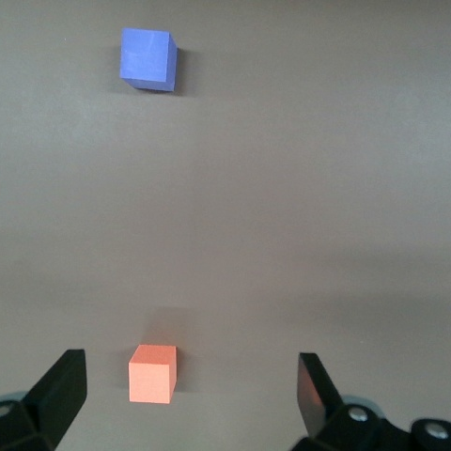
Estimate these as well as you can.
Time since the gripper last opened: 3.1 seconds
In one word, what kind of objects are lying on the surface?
Blocks

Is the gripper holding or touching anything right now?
No, the gripper is open and isn't holding anything.

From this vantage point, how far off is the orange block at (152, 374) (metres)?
~0.531 m

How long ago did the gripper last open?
3.1 seconds ago

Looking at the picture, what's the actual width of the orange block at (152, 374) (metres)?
~0.073 m

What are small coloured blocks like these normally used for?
Stacking and building

